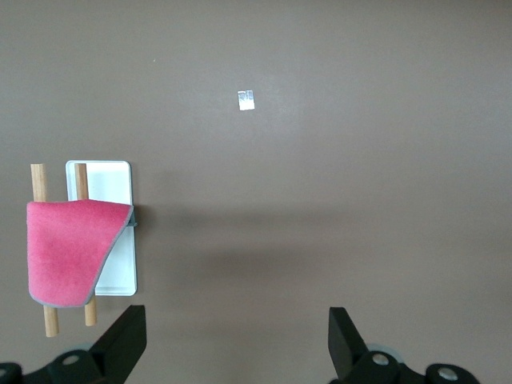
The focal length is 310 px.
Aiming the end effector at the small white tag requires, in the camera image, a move up.
